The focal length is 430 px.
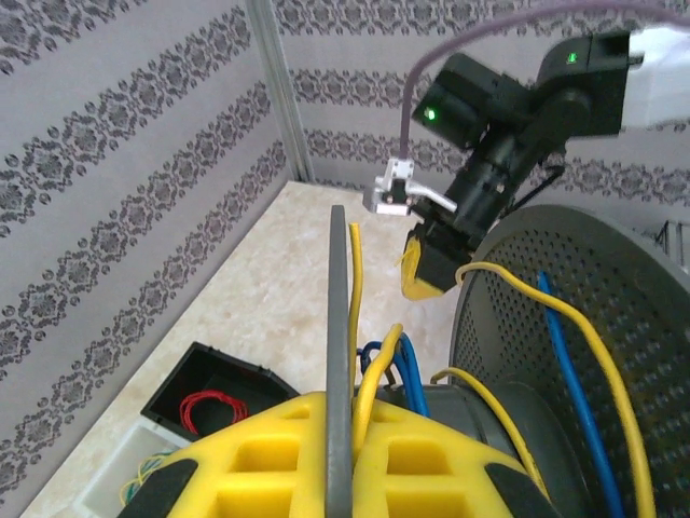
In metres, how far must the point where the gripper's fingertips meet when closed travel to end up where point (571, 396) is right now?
0.065

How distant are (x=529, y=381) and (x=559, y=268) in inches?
1.67

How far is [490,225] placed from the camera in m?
0.395

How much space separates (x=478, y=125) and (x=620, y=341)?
0.319 metres

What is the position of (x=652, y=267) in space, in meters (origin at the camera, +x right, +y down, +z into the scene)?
(0.065, 0.001, 0.087)

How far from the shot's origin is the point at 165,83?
0.639m

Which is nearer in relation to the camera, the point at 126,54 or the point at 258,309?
the point at 126,54

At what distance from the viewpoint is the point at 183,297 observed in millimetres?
771

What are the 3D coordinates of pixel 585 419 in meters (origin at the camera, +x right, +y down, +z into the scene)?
(0.064, 0.040, 0.108)

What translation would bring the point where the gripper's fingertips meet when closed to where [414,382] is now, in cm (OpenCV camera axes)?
(1.9, -0.4, 1.5)

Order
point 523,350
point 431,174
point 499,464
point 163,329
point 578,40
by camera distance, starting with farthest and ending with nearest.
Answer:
point 431,174, point 163,329, point 578,40, point 523,350, point 499,464

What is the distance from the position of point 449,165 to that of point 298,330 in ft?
1.443

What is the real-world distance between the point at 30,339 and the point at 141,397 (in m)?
0.189

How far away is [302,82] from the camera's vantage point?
33.16 inches

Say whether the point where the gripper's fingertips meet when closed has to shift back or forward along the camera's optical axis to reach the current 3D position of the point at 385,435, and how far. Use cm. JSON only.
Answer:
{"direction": "back", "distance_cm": 2.0}

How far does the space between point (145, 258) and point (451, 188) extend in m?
0.500

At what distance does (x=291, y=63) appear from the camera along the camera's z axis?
0.821 metres

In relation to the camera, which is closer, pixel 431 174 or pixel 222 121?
pixel 222 121

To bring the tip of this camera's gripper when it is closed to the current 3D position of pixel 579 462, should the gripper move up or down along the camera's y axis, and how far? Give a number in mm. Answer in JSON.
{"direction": "down", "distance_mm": 19}

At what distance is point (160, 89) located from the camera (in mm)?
631

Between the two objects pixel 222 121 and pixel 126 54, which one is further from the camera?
pixel 222 121

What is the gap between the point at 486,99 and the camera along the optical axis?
36.2cm

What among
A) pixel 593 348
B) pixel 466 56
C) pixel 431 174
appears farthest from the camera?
pixel 431 174

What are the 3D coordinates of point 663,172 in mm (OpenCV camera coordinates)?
(522, -145, 671)

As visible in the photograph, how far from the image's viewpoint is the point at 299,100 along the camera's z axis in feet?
2.888

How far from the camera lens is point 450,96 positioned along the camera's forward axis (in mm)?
372

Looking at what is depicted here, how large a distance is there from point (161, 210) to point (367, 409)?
68.6 centimetres
